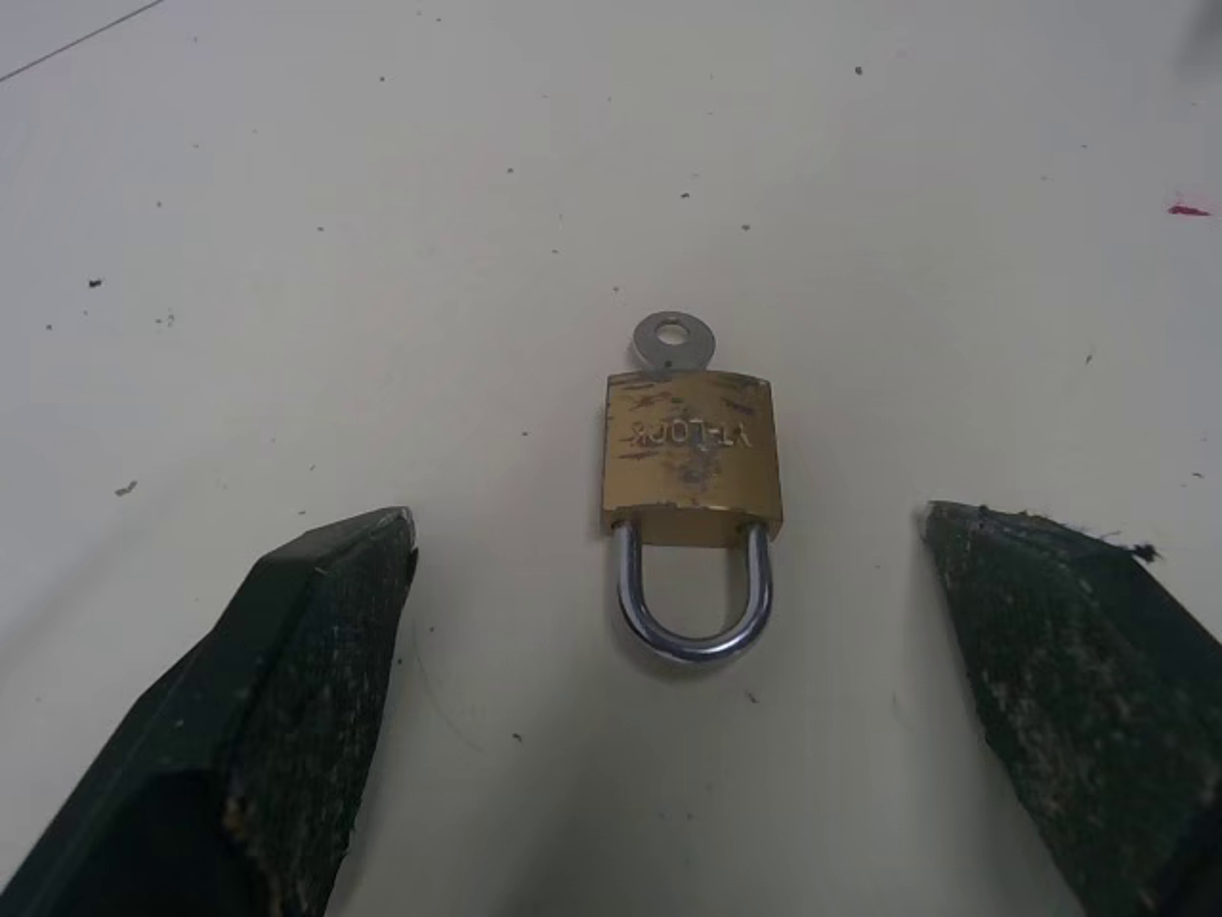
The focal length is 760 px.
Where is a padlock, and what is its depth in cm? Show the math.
Position in the image: (690, 447)
Endpoints: (602, 487), (779, 487)
Size in pixels = 779 − 602 = 177 px
True size ≈ 2.3 cm
Depth = focal length × true size ÷ size in pixels = 760 × 2.3 ÷ 177 = 9.9 cm
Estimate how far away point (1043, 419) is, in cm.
12.0
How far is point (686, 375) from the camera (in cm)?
10.5
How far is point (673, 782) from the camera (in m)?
0.093
